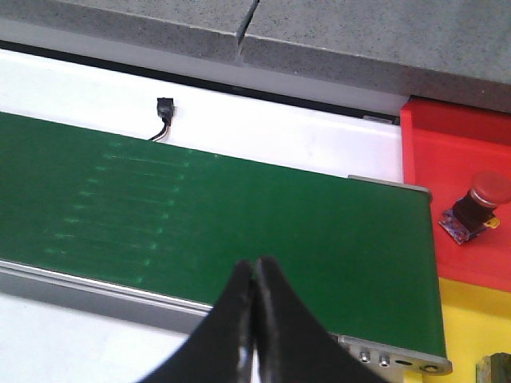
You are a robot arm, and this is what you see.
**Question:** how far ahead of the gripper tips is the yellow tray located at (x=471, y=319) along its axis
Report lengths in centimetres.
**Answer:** 19.8 centimetres

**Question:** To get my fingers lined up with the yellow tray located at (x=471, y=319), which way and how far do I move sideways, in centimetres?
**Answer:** Right by 19.4 centimetres

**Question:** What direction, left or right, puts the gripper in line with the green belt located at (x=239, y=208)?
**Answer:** Left

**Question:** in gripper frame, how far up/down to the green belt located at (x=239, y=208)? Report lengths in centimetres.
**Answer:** Down by 7.0 centimetres

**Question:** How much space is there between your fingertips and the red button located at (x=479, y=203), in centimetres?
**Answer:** 32.9 centimetres

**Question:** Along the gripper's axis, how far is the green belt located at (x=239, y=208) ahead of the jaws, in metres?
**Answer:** 0.212 metres

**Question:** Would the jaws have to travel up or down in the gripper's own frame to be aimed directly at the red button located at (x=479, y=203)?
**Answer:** Down

